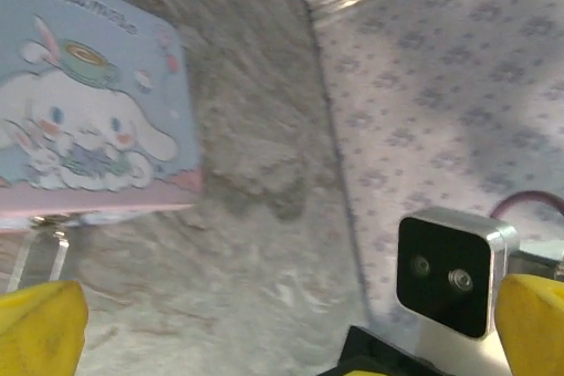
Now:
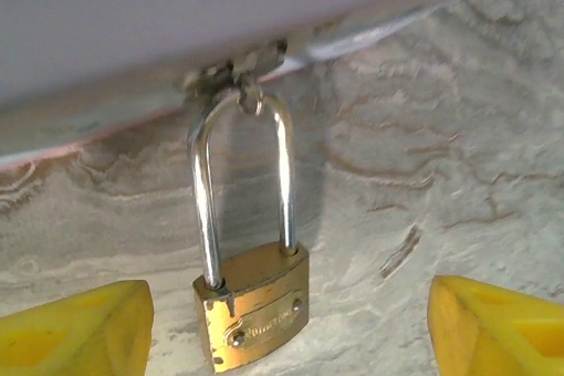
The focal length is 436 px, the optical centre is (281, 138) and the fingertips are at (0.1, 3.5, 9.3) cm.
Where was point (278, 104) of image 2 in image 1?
[66, 236]
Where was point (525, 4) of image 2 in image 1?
[210, 221]
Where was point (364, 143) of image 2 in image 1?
[99, 272]
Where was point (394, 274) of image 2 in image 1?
[96, 349]
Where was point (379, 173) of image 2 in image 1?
[103, 290]
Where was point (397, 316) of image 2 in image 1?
[91, 375]
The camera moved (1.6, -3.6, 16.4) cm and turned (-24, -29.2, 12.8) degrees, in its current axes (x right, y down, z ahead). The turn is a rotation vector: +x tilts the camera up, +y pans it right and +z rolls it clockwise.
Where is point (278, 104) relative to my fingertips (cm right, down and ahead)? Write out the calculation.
In image 1: (66, 236)
Lens distortion: small
Without the rotation = (66, 236) rotated by (24, 29.2, -12.8) degrees = (310, 64)
Disparity in y = 64 − 104 = -40 px
Pixels from centre = 64 − 138 = -74 px
Depth = (focal length × move down − pixels from centre × move ahead) ÷ disparity = (436 × (-3.6) − (-74) × 16.4) ÷ (-40) = (-1569.6 − (-1213.6)) ÷ (-40) = -356 ÷ (-40) = 8.9 cm
Right of the camera = (x − centre x) × depth ÷ focal length = (278 − 281) × 8.9 ÷ 436 = -0.1 cm
Down from the camera = (y − centre y) × depth ÷ focal length = (104 − 138) × 8.9 ÷ 436 = -0.7 cm
From the fingertips = (right, down, depth) − fingertips = (-0.1, -0.7, 8.9) − (0.1, 3.5, 9.3) = (-0.2, -4.2, -0.4) cm
Between the fingers? no
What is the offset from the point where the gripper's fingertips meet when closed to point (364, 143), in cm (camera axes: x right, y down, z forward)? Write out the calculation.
In image 1: (99, 272)
Lens distortion: small
Without the rotation = (99, 272) rotated by (24, 29.2, -12.8) degrees = (346, 89)
Disparity in y = 89 − 143 = -54 px
Pixels from centre = 89 − 138 = -49 px
Depth = (focal length × move down − pixels from centre × move ahead) ÷ disparity = (436 × (-3.6) − (-49) × 16.4) ÷ (-54) = (-1569.6 − (-803.6)) ÷ (-54) = -766 ÷ (-54) = 14.2 cm
Right of the camera = (x − centre x) × depth ÷ focal length = (364 − 281) × 14.2 ÷ 436 = 2.7 cm
Down from the camera = (y − centre y) × depth ÷ focal length = (143 − 138) × 14.2 ÷ 436 = 0.2 cm
From the fingertips = (right, down, depth) − fingertips = (2.7, 0.2, 14.2) − (0.1, 3.5, 9.3) = (2.6, -3.3, 4.9) cm
Between the fingers? no
